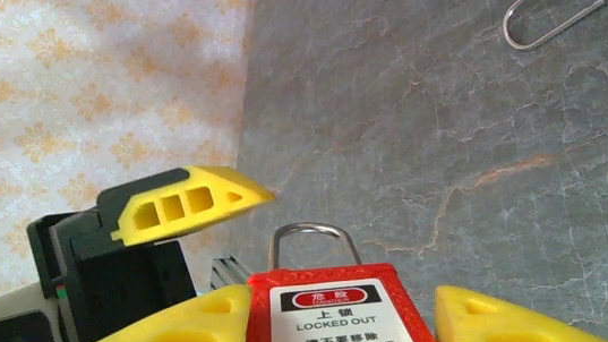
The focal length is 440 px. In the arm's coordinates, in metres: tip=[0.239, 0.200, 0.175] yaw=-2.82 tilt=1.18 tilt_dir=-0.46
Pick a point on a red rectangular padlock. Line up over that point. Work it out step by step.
Red rectangular padlock: pixel (341, 340)
Spot straight below the gripper: (353, 307)
Gap right in the image ≈ 0.008 m (as if seen from straight overhead; perspective puts the point's pixel left of the landing spot)
Gap up in the image ≈ -0.005 m
Image right, in the arm's axes = (cos(yaw), sin(yaw)) = (cos(-2.82), sin(-2.82)) = (-0.949, -0.316)
Image up, in the arm's axes = (-sin(yaw), cos(yaw)) = (0.316, -0.949)
Move = gap right · image right + gap up · image up = 0.008 · (-0.949, -0.316) + (-0.005) · (0.316, -0.949) = (-0.009, 0.002) m
New position = tip + move = (0.239, 0.200) + (-0.009, 0.002) = (0.230, 0.202) m
Distance to move = √((-0.009)² + 0.002²) = 0.009 m
Already lined up (within 0.02 m)? 0.009 < 0.02, so yes
